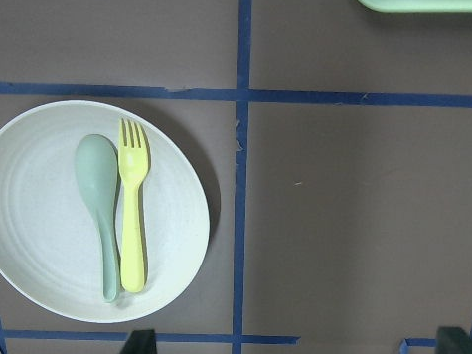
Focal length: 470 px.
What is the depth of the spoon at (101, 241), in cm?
42.0
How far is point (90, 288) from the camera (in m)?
0.436
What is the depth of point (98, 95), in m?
0.383
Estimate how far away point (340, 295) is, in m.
0.450
